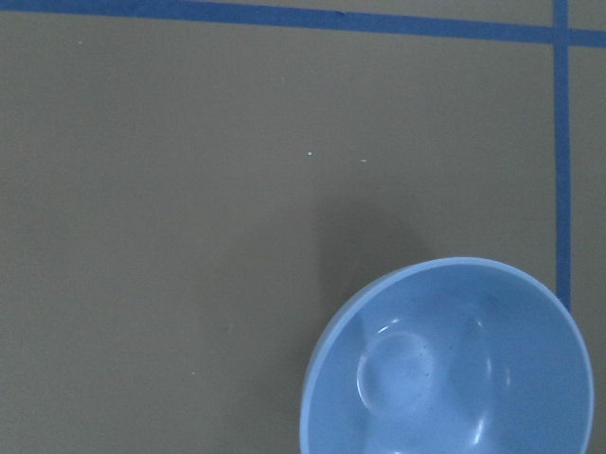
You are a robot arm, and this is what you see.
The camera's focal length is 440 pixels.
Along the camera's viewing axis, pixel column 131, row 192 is 21.0 centimetres out.
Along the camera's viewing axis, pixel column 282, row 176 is 22.4 centimetres out.
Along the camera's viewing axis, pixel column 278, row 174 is 22.4 centimetres out.
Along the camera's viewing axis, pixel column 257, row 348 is 22.3 centimetres out.
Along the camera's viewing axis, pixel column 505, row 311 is 20.8 centimetres out.
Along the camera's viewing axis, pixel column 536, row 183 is 25.3 centimetres out.
